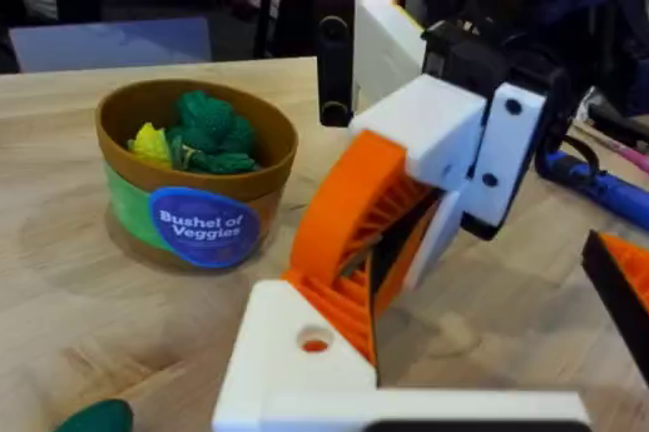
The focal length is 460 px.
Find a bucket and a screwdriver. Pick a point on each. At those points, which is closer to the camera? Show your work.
Bucket: pixel (194, 218), depth ≈ 30.3 cm
Screwdriver: pixel (620, 195), depth ≈ 62.6 cm
Depths: 30.3 < 62.6
Answer: bucket
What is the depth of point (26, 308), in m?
0.29
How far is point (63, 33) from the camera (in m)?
1.27
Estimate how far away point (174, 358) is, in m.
0.29
